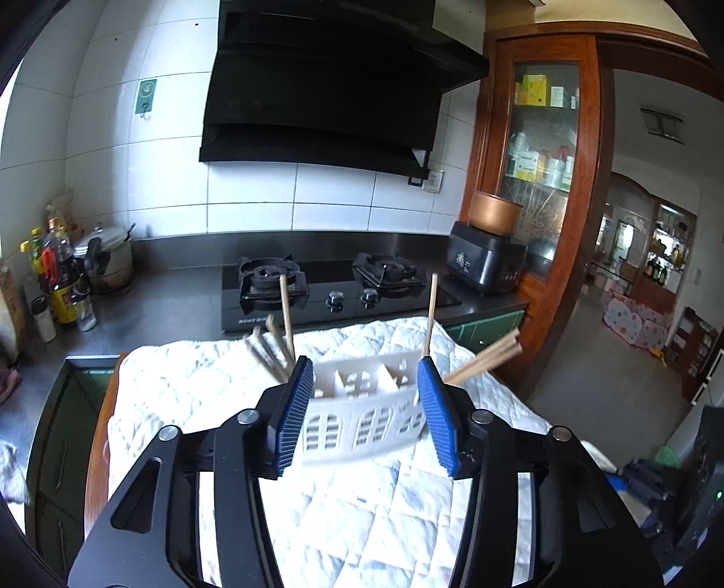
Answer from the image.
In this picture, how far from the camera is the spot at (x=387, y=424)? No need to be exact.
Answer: 32 centimeters
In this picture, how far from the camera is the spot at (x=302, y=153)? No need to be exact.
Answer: 87 centimeters
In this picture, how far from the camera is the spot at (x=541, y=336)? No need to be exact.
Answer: 103 centimeters
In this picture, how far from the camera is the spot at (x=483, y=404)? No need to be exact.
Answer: 47 centimeters
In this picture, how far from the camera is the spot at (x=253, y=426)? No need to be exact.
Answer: 7 centimeters
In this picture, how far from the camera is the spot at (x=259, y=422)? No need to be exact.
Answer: 7 centimeters
